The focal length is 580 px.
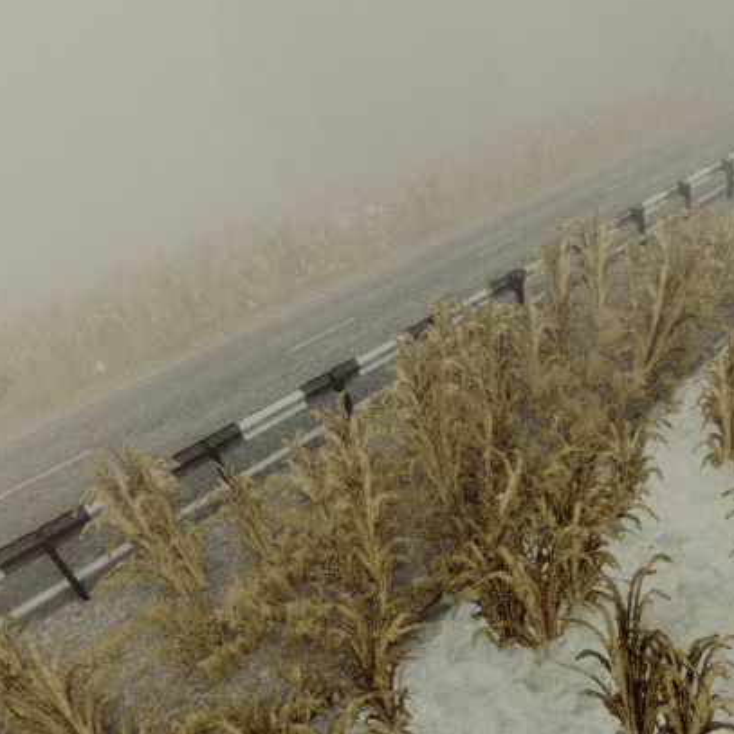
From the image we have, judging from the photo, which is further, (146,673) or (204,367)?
(204,367)

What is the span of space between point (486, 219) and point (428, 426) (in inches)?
623

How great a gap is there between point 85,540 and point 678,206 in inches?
577

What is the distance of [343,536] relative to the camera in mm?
5230

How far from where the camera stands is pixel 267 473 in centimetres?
807

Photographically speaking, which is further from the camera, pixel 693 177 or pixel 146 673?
pixel 693 177

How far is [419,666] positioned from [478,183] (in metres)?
24.0

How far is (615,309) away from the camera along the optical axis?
9.09 meters

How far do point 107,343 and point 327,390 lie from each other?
33.9 feet

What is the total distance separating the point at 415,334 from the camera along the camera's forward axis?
30.5 ft

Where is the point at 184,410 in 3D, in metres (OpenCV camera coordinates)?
(-3.27, 0.86, 10.93)

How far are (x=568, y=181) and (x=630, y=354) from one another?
1620cm

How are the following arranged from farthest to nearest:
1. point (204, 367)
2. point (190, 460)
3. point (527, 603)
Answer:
point (204, 367)
point (190, 460)
point (527, 603)

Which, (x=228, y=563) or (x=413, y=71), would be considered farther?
(x=413, y=71)

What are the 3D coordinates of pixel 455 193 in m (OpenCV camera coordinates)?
(3.71, -6.87, 24.39)

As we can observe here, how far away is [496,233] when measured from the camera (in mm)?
17089

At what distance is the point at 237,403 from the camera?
1049 cm

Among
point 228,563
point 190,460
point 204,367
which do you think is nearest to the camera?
point 228,563
